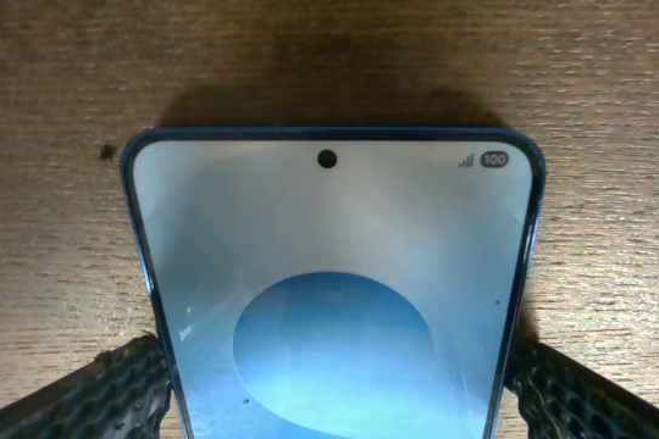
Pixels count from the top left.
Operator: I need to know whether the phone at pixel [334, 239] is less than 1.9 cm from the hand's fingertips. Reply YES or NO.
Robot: NO
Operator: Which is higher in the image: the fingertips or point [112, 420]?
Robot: the fingertips
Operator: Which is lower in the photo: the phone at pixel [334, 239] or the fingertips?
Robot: the fingertips
